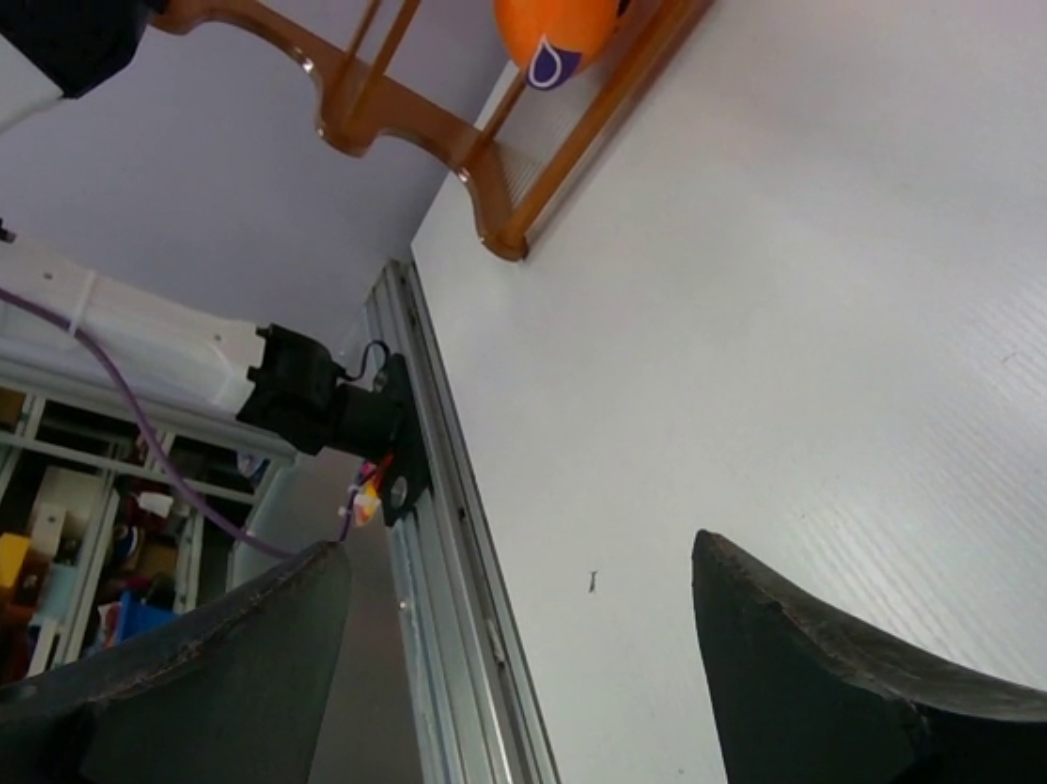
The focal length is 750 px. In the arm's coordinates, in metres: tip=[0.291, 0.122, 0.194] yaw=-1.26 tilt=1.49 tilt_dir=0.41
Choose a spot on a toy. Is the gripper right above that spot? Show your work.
Toy: at (555, 38)
Going straight down, the gripper lands at: (953, 689)
Gap right in the image ≈ -0.082 m
Gap up in the image ≈ 0.413 m
Image right, in the arm's axes = (cos(yaw), sin(yaw)) = (cos(-1.26), sin(-1.26)) = (0.306, -0.952)
Image up, in the arm's axes = (-sin(yaw), cos(yaw)) = (0.952, 0.306)
Move = gap right * image right + gap up * image up = -0.082 * (0.306, -0.952) + 0.413 * (0.952, 0.306) = (0.368, 0.204) m
Target = tip + move = (0.291, 0.122) + (0.368, 0.204) = (0.659, 0.326) m
Distance to move = sqrt(0.368^2 + 0.204^2) = 0.421 m
Lined up (within 0.02 m)? 0.421 >= 0.02, so no
